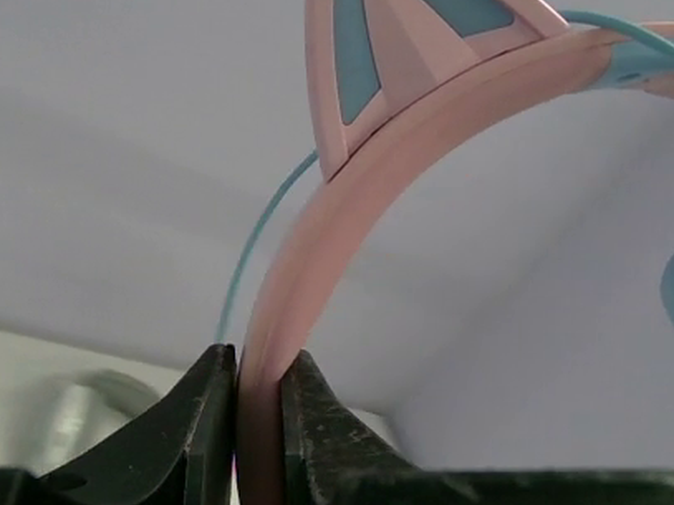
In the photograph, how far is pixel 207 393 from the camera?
0.110m

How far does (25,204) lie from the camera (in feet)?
2.172

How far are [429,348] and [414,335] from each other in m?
0.053

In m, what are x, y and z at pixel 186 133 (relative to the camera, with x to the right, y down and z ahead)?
(-0.159, -0.125, 0.679)

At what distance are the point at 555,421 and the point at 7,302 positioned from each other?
2.365 ft

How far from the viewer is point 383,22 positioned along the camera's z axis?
0.122 metres

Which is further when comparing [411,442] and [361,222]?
[411,442]

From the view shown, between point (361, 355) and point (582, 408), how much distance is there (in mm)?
324

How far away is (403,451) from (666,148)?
59.0 centimetres

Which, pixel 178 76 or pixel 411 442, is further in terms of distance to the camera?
pixel 411 442

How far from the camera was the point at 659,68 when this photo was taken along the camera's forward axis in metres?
0.135

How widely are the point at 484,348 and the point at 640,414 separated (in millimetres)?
253

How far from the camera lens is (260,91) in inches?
26.78

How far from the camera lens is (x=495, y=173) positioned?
867mm

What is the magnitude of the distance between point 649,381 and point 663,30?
777mm

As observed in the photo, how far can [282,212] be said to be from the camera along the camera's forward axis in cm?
78.5

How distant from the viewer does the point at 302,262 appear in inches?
4.80

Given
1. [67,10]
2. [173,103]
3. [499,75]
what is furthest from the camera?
[173,103]

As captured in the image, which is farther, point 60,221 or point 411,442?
point 411,442

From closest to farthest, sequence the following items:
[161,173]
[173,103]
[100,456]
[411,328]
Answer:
[100,456] < [173,103] < [161,173] < [411,328]

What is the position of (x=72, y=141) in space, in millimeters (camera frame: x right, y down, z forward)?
(-268, -112, 640)

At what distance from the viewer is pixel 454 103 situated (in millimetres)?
122

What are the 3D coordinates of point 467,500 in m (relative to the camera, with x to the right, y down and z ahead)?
(0.007, 0.013, 0.033)
